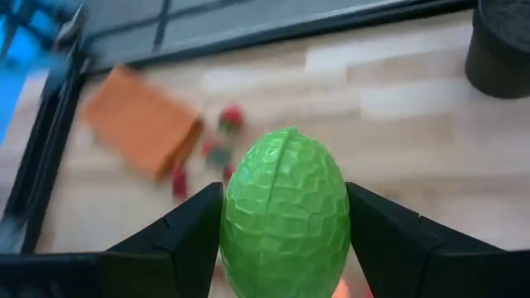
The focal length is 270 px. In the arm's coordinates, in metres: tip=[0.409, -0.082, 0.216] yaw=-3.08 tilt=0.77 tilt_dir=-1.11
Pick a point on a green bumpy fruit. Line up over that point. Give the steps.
Green bumpy fruit: at (286, 206)
Where the gripper would land: (289, 193)
Offset right in the picture ≈ 0.005 m
Offset up in the picture ≈ -0.008 m
Picture right, in the arm's axes = (cos(yaw), sin(yaw)) = (cos(-3.08), sin(-3.08)) = (-0.998, -0.062)
Picture up, in the arm's axes = (-sin(yaw), cos(yaw)) = (0.062, -0.998)
Move = offset right × picture right + offset up × picture up = 0.005 × (-0.998, -0.062) + (-0.008) × (0.062, -0.998) = (-0.005, 0.008) m
New position = tip + move = (0.409, -0.082) + (-0.005, 0.008) = (0.404, -0.074) m
Length of the move = √((-0.005)² + 0.008²) = 0.009 m
Lined up before the move (within 0.02 m)? 0.009 < 0.02, so yes
